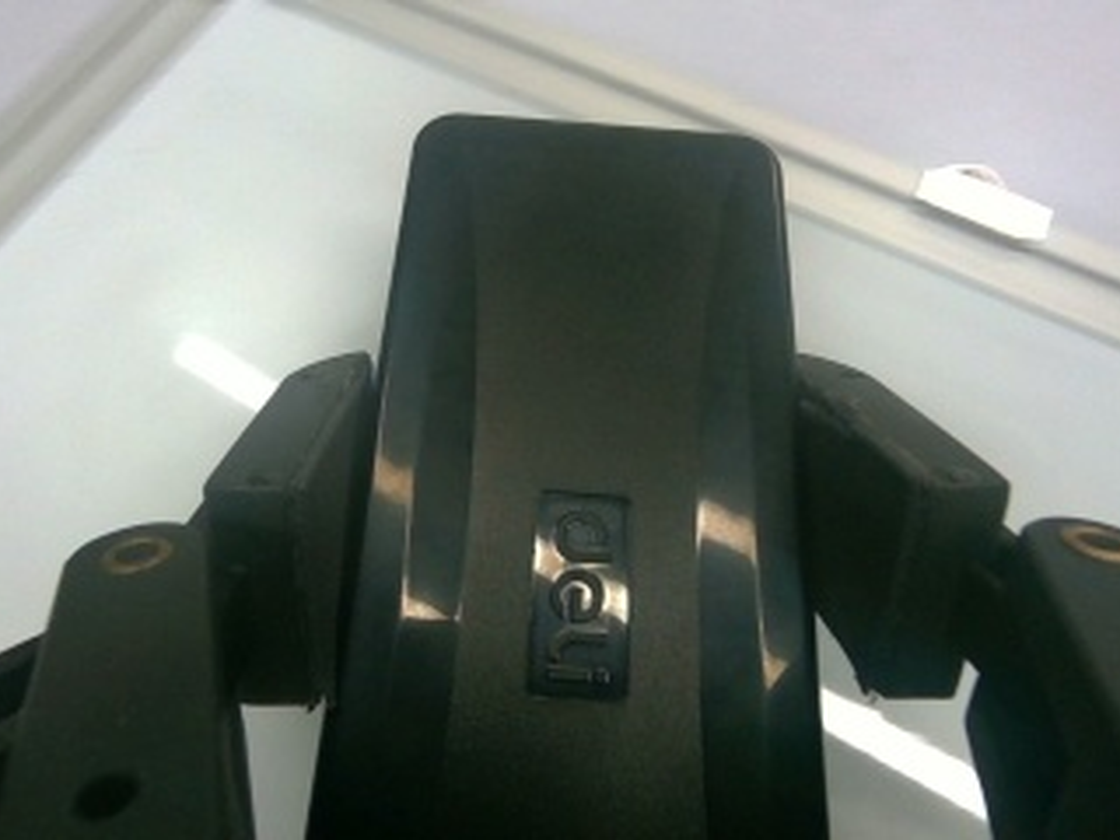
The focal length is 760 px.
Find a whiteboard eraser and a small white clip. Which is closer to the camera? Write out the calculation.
Whiteboard eraser: pixel (582, 435), depth ~ 8.2 cm
Small white clip: pixel (985, 197), depth ~ 13.5 cm
Depths: 8.2 < 13.5
Closer: whiteboard eraser
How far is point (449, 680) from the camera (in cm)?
7.2
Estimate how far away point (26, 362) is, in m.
0.126
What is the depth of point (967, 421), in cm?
12.1
